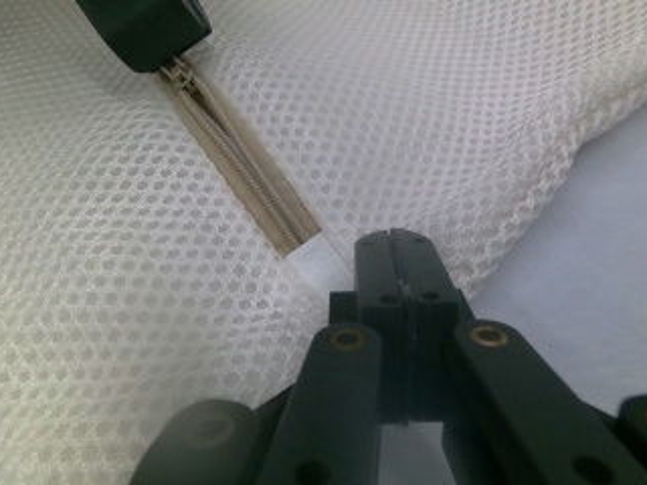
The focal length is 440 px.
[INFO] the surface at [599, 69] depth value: 122 millimetres.
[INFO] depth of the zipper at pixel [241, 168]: 115 millimetres.
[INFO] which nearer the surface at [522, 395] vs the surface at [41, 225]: The surface at [522, 395].
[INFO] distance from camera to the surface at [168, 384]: 91 millimetres.
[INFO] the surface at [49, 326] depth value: 94 millimetres.
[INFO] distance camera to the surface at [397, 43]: 159 millimetres.
